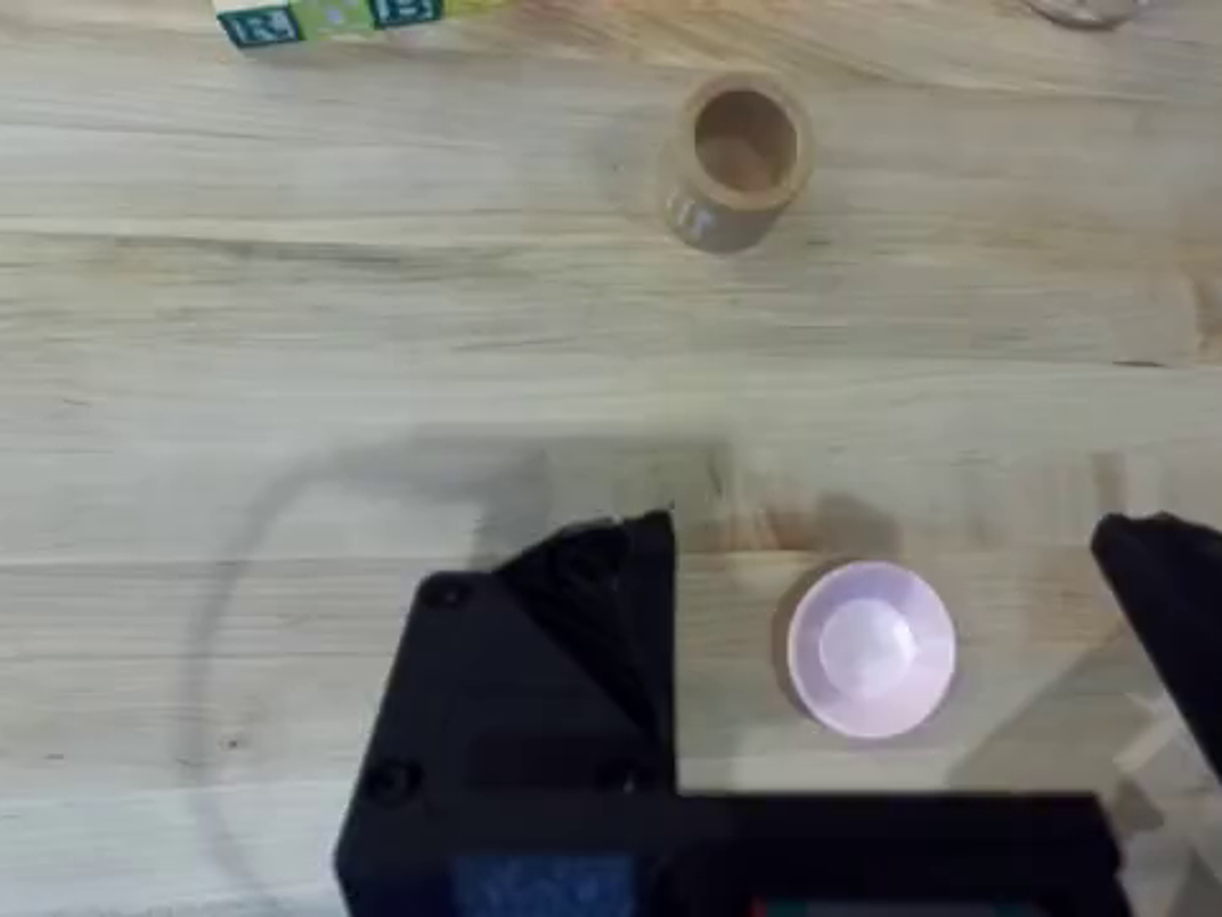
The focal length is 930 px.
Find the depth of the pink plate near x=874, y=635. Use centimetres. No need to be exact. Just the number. 43
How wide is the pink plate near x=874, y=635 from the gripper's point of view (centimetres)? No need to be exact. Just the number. 8
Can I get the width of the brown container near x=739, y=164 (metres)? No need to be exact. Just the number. 0.06
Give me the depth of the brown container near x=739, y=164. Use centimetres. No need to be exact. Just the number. 42
